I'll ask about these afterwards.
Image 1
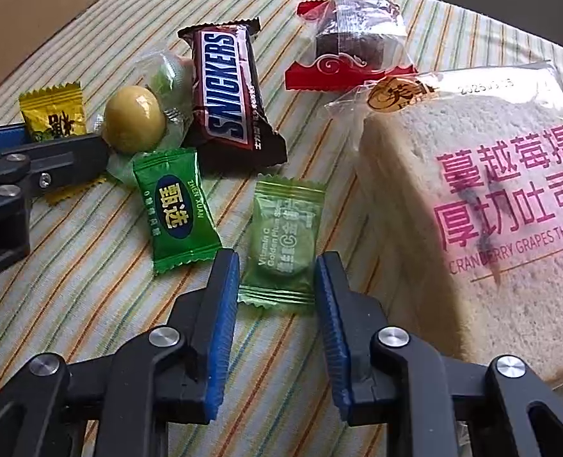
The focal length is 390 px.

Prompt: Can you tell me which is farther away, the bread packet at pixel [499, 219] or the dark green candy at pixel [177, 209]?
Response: The dark green candy.

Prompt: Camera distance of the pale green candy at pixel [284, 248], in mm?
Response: About 127 mm.

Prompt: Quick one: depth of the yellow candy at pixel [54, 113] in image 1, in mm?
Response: About 127 mm.

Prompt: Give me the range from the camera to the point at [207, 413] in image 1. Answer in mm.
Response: About 70 mm.

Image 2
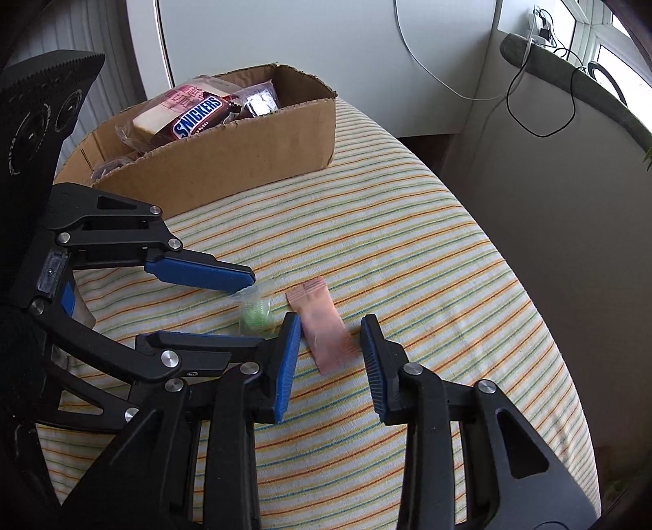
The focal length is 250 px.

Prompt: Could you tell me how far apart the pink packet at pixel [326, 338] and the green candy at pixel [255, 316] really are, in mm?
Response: About 38 mm.

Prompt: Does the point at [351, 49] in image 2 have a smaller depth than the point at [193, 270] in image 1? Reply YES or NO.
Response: NO.

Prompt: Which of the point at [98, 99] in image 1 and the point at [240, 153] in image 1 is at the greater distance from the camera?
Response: The point at [98, 99] in image 1.

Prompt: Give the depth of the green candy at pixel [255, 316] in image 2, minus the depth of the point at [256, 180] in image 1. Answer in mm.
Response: -25 mm.

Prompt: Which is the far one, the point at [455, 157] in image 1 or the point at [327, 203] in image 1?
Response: The point at [327, 203] in image 1.

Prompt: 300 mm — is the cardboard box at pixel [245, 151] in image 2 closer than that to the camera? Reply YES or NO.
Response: YES.

